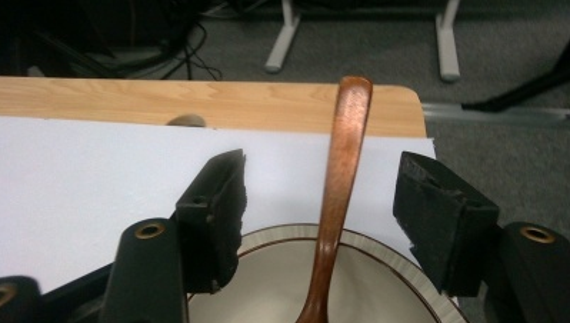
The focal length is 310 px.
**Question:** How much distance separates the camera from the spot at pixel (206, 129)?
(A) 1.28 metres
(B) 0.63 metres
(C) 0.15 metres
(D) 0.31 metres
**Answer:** D

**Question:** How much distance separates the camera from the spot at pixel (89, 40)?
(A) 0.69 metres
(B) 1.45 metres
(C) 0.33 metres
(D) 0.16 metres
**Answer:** B

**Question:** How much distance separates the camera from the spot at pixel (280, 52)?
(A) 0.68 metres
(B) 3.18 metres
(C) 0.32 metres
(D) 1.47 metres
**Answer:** D

